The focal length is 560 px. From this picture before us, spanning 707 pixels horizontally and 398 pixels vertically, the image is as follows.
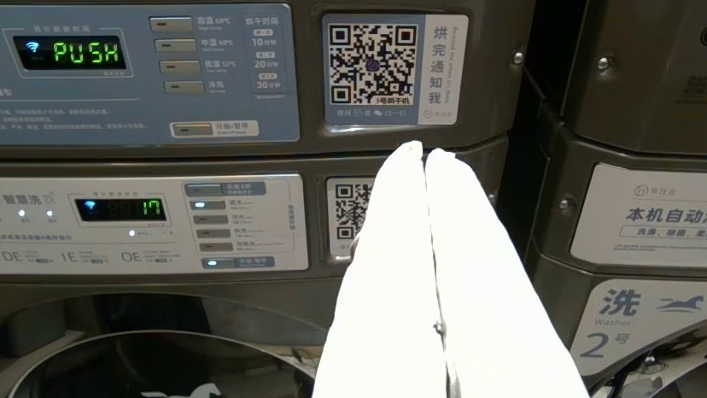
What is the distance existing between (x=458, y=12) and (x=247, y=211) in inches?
8.89

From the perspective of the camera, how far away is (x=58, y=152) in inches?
16.83

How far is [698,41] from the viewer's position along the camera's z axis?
1.246 feet

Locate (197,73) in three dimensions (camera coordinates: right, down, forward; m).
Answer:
(-0.106, -0.086, 0.390)

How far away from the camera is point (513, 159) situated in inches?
20.76

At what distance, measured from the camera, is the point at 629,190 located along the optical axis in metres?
0.458

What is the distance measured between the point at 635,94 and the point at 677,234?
0.151m

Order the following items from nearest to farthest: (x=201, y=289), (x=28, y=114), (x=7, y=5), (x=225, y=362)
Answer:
1. (x=7, y=5)
2. (x=28, y=114)
3. (x=201, y=289)
4. (x=225, y=362)

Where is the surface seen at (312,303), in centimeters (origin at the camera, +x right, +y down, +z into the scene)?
(-3.8, 10.0, 53.8)

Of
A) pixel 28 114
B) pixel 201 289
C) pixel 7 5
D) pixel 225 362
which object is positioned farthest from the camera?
pixel 225 362

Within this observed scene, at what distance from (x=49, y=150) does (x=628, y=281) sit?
50.9 centimetres

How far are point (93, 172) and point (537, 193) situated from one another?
384 millimetres

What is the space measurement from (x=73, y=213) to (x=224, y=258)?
126 mm

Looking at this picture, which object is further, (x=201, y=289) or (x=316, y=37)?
(x=201, y=289)

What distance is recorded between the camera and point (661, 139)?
1.403ft

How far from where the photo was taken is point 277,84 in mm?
398

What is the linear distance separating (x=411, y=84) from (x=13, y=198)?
0.330 metres

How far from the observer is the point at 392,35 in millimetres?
385

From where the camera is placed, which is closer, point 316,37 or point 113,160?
point 316,37

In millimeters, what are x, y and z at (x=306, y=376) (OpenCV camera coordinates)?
(-51, 199, 631)

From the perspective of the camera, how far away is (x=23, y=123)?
41.4 cm

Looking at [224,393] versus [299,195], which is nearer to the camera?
[299,195]

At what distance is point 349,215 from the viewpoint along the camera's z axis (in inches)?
18.97
